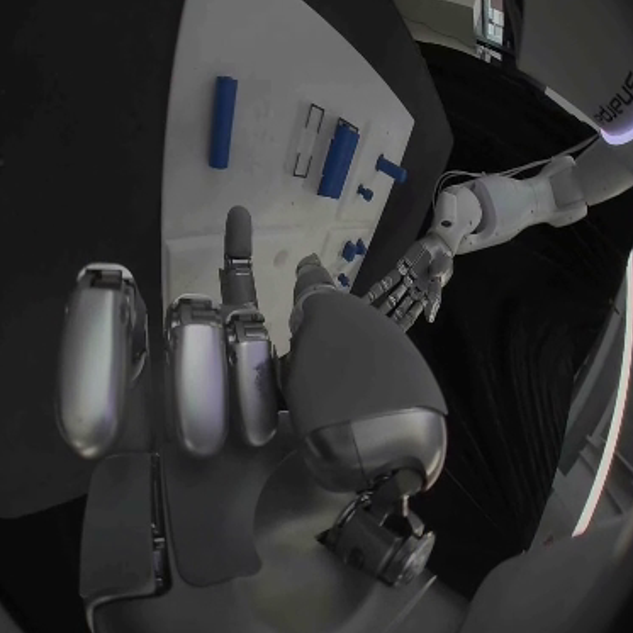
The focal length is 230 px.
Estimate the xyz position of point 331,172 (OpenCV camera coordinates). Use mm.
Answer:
(18, -111, 206)

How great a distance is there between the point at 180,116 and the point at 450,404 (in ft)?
3.507

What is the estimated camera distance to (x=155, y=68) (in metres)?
0.076

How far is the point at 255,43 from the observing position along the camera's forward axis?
0.107m

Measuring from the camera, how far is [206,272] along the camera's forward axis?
0.170 metres

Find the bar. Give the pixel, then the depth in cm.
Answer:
[223,123], 11.4 cm

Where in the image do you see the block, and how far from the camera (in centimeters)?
[336,158], 19.8 centimeters

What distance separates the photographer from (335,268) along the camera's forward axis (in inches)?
14.22

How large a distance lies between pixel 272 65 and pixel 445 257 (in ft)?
1.208

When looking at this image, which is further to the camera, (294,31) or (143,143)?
(294,31)

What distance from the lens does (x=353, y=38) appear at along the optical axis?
0.160 meters

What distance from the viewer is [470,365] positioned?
2.822 feet

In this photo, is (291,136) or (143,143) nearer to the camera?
(143,143)

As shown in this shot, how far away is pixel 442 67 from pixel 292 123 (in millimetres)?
1487

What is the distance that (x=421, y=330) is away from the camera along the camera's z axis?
90.5cm

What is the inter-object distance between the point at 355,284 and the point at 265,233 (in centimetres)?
30.4

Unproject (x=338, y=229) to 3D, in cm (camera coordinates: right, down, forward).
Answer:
(3.3, -9.7, 31.4)

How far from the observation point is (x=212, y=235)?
0.167 m

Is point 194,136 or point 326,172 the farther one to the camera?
point 326,172
